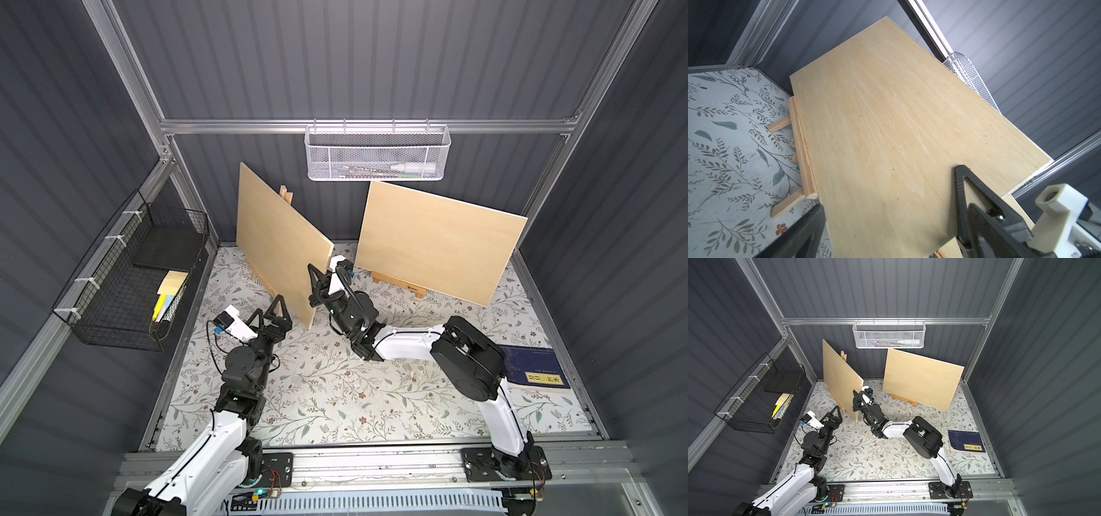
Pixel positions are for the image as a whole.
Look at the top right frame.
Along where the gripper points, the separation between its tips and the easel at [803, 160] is 13 cm.
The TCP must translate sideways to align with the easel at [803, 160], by 15 cm left.
